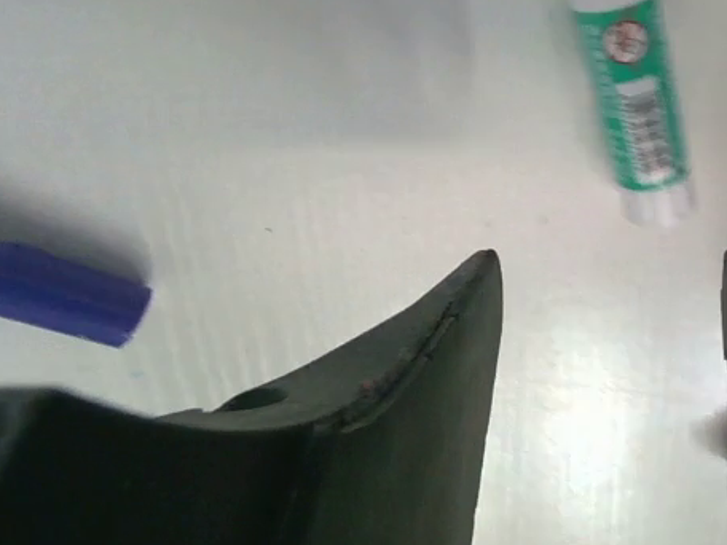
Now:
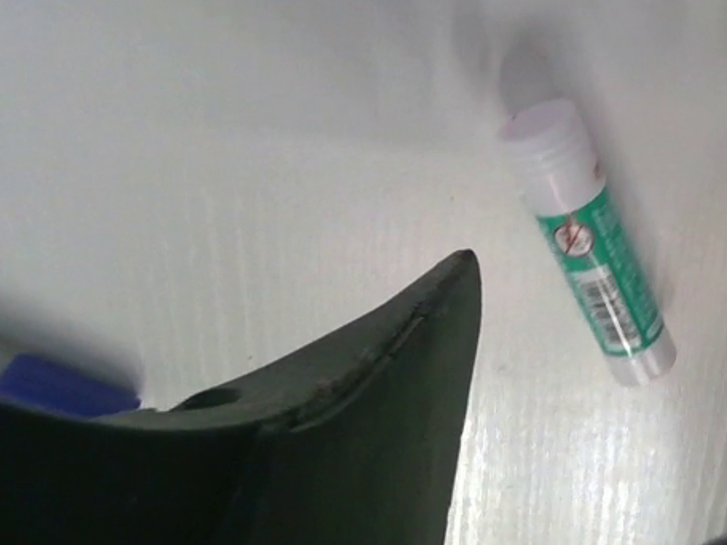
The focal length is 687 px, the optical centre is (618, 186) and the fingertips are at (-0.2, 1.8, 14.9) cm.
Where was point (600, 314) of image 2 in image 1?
[641, 136]
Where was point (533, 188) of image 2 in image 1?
out of view
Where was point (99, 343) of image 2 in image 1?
[94, 226]
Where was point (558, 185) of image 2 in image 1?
out of view
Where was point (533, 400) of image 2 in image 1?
[575, 250]
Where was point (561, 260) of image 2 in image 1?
[608, 67]
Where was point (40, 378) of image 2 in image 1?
[32, 270]
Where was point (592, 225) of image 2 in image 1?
[647, 26]
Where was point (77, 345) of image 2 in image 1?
[67, 229]
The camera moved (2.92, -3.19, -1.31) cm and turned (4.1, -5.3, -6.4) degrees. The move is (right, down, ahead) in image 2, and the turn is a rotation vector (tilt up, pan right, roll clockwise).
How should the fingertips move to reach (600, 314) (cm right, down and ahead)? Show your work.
Match in image 1: (641, 136)
Lens distortion: small
With the camera's turn undone = (641, 136) rotated by (-4.1, 5.3, 6.4) degrees = (707, 191)
Shift in y = 191 - 314 = -123 px
Pixels from centre = 191 - 186 = 5 px
Depth = (focal length * move down - pixels from centre * move ahead) / shift = (687 * (-3.19) - 5 * (-1.31)) / (-123) = (-2191.53 - (-6.55)) / (-123) = -2184.98 / (-123) = 17.8 cm
Right of the camera = (x - centre x) * depth / focal length = (600 - 618) * 17.8 / 687 = -0.5 cm
Down from the camera = (y - centre y) * depth / focal length = (314 - 186) * 17.8 / 687 = 3.3 cm
Offset = (right, down, depth) - fingertips = (-0.5, 3.3, 17.8) - (-0.2, 1.8, 14.9) = (-0.3, 1.5, 2.9) cm
Is that point where the fingertips would close? no
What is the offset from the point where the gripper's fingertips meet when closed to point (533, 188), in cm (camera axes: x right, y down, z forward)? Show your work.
Match in image 1: out of view, so can't triangulate
Estimated depth: about 16.7 cm
Right of the camera = (x - centre x) * depth / focal length = (533 - 618) * 16.7 / 687 = -2.1 cm
Down from the camera = (y - centre y) * depth / focal length = (188 - 186) * 16.7 / 687 = 0.0 cm
Offset = (right, down, depth) - fingertips = (-2.1, 0.0, 16.7) - (-0.2, 1.8, 14.9) = (-1.9, -1.8, 1.8) cm
Is that point where the fingertips would close? no
